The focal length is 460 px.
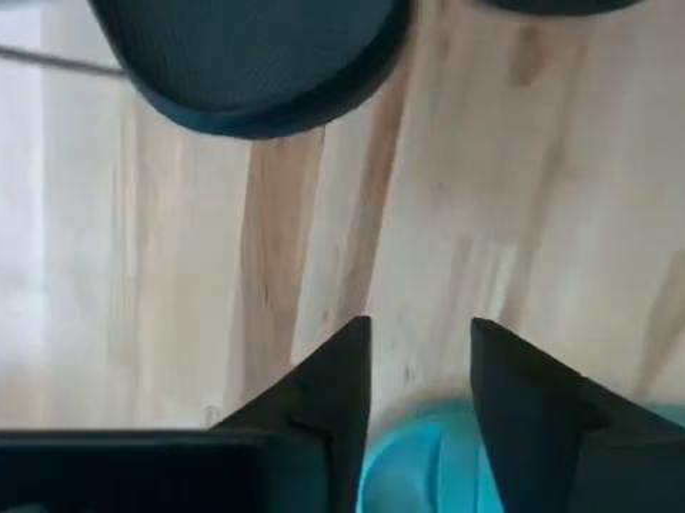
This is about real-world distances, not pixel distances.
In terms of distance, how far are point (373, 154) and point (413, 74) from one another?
0.052 metres

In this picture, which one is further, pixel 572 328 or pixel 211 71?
pixel 572 328

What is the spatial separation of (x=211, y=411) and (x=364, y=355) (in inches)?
11.52

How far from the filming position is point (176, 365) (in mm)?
340

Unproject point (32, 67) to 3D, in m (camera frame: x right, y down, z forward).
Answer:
(-0.191, -0.117, 0.304)

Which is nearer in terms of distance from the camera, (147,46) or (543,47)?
(147,46)

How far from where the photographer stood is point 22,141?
31.6 centimetres

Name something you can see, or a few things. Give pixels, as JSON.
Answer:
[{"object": "shelf", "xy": [254, 57]}]

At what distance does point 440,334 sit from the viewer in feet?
1.004

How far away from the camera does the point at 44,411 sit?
0.364 metres

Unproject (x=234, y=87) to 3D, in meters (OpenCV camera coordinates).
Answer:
(-0.037, -0.059, 0.167)

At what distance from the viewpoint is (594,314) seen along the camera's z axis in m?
0.287

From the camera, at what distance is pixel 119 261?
0.327m

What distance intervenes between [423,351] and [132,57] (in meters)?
0.234

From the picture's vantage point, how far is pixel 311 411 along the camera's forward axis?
6.3 cm

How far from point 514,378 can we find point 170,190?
0.281 metres

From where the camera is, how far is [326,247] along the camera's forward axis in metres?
0.304

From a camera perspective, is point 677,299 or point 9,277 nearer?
point 677,299
